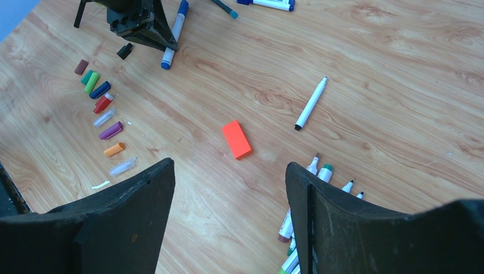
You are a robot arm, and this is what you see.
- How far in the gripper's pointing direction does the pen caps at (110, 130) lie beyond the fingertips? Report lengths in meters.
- About 0.179 m.
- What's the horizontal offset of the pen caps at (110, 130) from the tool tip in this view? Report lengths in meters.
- Left by 0.206 m.
